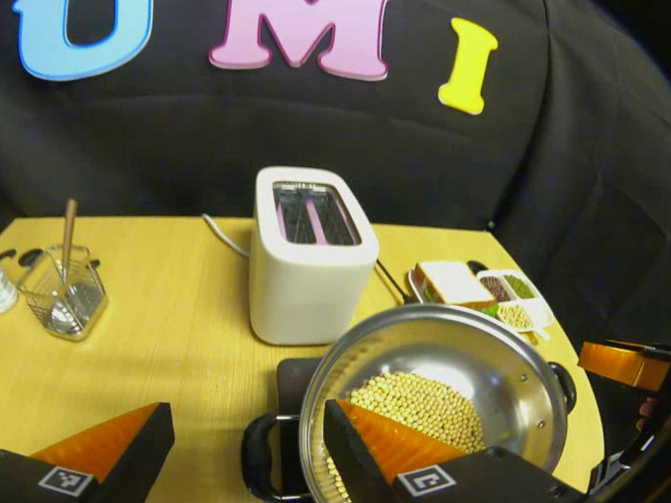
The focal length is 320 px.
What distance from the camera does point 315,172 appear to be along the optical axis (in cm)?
45.1

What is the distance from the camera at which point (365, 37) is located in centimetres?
51.7

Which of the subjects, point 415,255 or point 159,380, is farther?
point 415,255

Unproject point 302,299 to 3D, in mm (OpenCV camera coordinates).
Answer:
(-33, 56, 323)

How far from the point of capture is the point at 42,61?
0.306 metres

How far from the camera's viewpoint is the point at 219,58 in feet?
1.571

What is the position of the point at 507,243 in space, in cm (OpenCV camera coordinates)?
(59.0, -3.8, 96.1)

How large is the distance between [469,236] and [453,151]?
0.828ft

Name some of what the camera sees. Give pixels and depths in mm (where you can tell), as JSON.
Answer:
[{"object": "steel pot", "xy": [469, 358], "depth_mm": 317}, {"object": "white toaster", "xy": [307, 268], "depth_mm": 296}, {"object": "wire basket", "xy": [65, 294]}]

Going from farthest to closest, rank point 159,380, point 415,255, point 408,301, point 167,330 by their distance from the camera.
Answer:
point 415,255, point 408,301, point 167,330, point 159,380

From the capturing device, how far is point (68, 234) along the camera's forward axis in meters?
0.307

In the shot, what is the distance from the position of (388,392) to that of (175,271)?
1.205 feet

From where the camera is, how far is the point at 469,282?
0.476 metres

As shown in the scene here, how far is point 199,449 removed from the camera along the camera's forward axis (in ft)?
0.799

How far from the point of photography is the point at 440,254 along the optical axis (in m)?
0.617

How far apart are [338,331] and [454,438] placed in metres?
0.206

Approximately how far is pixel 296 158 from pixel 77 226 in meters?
0.500

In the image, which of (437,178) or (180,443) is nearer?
(180,443)
